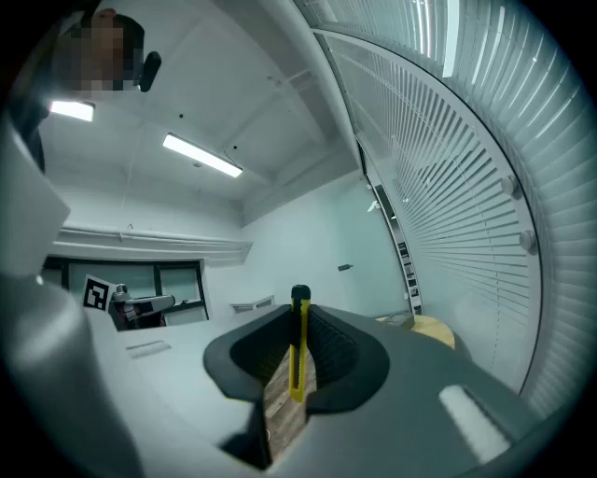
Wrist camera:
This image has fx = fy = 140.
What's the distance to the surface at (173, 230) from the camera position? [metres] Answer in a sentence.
In camera coordinates, the surface at (173, 230) has a depth of 2.13 meters.
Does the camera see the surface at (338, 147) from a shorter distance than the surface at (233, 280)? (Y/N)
Y
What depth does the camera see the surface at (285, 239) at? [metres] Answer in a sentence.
The surface at (285, 239) appears at a camera distance of 2.74 meters.
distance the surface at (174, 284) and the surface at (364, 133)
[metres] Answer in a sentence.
Going straight from the surface at (174, 284) to the surface at (364, 133) covers 3.74 meters.
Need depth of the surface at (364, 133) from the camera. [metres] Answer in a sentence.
The range from the camera to the surface at (364, 133) is 1.04 meters.
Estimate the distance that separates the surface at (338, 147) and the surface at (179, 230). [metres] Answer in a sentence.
A string stretched from the surface at (338, 147) to the surface at (179, 230) would measure 3.46 meters.
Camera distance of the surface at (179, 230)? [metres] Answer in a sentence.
By my estimate, the surface at (179, 230) is 2.22 meters from the camera.
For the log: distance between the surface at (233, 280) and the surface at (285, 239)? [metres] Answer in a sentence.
distance from the surface at (233, 280) to the surface at (285, 239) is roughly 1.60 meters
